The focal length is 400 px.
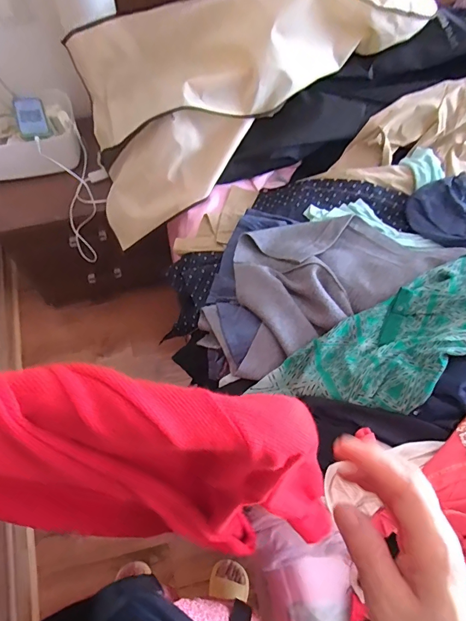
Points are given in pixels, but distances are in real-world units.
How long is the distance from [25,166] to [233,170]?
60.1 centimetres

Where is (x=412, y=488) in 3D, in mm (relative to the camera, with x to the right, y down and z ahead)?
(95, 96, 198)

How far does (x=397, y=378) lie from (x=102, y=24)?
1.033m

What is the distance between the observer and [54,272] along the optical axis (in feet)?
4.383

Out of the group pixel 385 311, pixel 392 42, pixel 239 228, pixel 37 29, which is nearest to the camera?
pixel 385 311

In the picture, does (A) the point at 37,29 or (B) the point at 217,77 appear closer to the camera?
(B) the point at 217,77

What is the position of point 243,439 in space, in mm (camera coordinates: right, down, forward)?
(4, 53, 152)

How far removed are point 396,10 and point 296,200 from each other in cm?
41.2

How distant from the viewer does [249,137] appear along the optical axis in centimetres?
107.0

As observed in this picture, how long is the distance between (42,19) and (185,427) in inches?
53.18

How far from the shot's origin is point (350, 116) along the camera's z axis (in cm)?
103.5

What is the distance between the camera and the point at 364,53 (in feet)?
3.586

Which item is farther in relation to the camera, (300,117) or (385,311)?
(300,117)

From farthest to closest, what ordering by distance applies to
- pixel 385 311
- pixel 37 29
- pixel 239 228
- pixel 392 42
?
pixel 37 29, pixel 392 42, pixel 239 228, pixel 385 311

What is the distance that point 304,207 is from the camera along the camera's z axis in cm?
98.7

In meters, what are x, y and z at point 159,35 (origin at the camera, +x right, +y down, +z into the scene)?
(-0.169, -0.602, 1.034)

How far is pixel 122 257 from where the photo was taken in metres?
1.339

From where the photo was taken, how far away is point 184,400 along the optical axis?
152 millimetres

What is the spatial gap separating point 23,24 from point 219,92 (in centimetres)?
55.8

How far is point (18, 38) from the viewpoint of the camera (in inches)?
45.98

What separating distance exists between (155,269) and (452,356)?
3.151 ft

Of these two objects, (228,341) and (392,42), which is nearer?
(228,341)

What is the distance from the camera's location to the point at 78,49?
3.634ft
